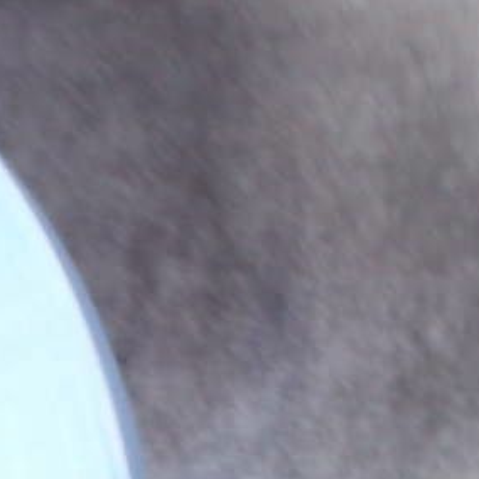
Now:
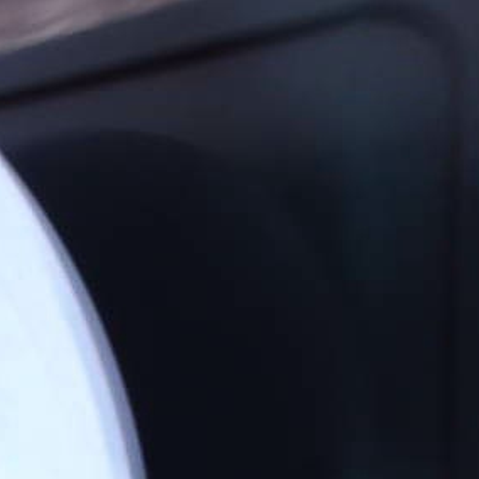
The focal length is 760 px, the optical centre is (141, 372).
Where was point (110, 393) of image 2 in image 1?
moved
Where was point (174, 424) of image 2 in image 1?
out of view
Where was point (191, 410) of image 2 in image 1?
out of view
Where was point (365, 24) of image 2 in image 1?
out of view
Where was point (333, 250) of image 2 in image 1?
out of view
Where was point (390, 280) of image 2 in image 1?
out of view
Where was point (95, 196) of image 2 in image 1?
out of view
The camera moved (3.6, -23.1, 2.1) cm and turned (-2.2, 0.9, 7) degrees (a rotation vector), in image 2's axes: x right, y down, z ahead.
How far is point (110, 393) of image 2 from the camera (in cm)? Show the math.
In image 1: it moved, so can't triangulate
Estimated depth ≈ 10.1 cm
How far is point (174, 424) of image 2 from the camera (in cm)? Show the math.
In image 1: out of view, so can't triangulate
Estimated depth ≈ 15.5 cm
